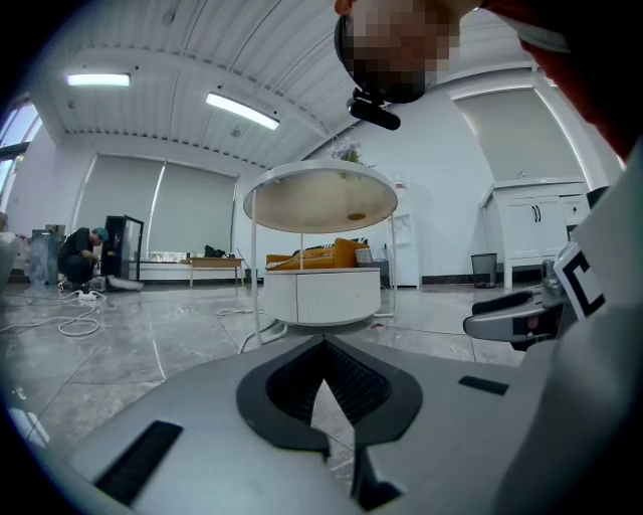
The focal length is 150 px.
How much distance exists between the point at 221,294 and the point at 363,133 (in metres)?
3.05

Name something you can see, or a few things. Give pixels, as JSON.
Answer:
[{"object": "drawer", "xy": [324, 295]}]

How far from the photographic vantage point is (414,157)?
5.144 feet

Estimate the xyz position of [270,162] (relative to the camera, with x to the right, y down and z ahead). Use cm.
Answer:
(-125.1, -235.8, 324.7)

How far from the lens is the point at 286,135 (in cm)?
246.8

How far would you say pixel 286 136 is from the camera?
2488 millimetres

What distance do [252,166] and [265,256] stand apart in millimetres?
2301

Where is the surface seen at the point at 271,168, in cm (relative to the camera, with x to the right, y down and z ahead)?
(-129.7, -233.8, 348.6)

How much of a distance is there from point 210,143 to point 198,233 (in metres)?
1.92

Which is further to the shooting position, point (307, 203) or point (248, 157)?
point (248, 157)

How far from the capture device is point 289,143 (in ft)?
8.85

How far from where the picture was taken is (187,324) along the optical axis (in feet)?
1.58

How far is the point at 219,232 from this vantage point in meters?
2.91

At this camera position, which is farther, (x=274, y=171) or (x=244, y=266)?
(x=244, y=266)

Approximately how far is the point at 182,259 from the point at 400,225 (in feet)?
12.01

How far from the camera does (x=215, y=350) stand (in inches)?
12.99

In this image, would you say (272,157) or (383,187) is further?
(272,157)

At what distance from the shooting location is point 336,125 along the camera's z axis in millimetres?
2228
